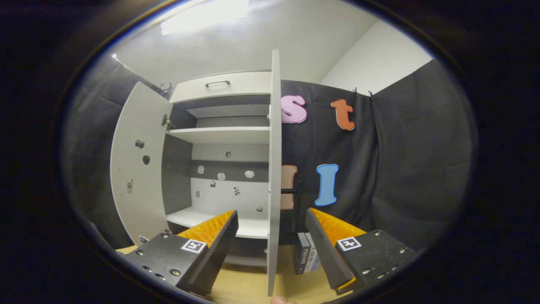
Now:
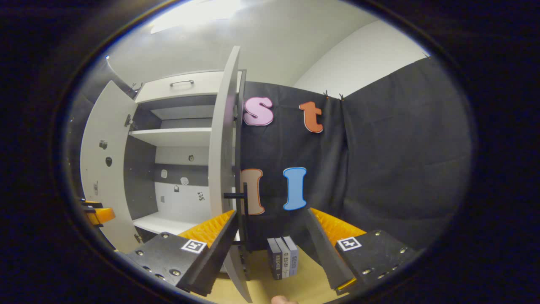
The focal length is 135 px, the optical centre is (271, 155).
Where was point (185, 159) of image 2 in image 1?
[222, 156]
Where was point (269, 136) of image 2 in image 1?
[303, 133]
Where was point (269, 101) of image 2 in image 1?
[302, 99]
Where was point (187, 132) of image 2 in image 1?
[228, 131]
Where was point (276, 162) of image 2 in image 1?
[310, 159]
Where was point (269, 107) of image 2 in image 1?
[302, 105]
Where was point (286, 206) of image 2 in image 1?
[317, 202]
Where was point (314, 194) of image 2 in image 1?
[345, 191]
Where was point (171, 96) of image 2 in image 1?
[208, 96]
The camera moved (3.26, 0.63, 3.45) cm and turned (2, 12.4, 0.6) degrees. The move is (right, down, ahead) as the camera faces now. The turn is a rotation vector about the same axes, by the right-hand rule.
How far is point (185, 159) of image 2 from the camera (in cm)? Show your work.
In image 1: (222, 156)
Lens distortion: too large to triangulate
Estimated depth ≈ 62.5 cm
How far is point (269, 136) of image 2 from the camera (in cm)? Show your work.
In image 1: (303, 133)
Lens distortion: small
With the camera's turn undone = (303, 133) rotated by (-2, -12.4, -0.6) degrees = (273, 138)
Shift in x = 273 − 269 = 4 px, too small to triangulate
Estimated depth ≈ 78.7 cm
